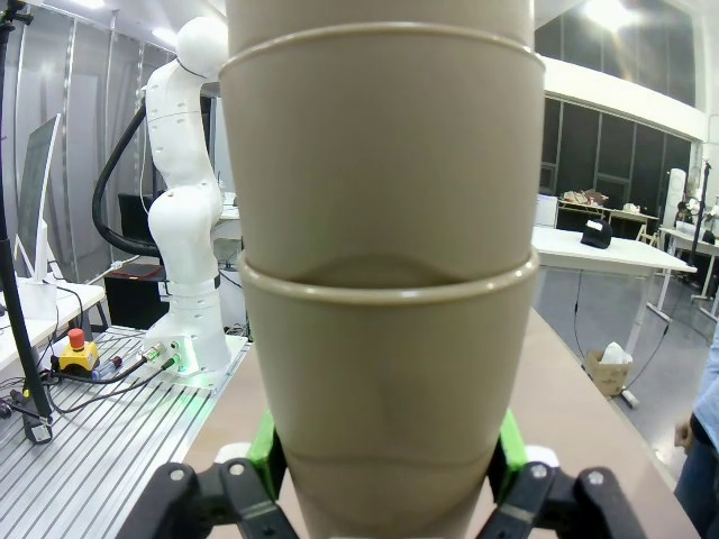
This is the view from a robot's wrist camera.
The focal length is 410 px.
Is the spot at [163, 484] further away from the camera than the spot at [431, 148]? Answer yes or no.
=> Yes.
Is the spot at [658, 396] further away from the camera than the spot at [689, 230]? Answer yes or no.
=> No.
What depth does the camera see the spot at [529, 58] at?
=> 6.7 cm.
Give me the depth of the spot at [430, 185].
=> 6.9 cm.
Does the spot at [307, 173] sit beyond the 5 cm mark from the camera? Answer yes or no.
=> Yes.
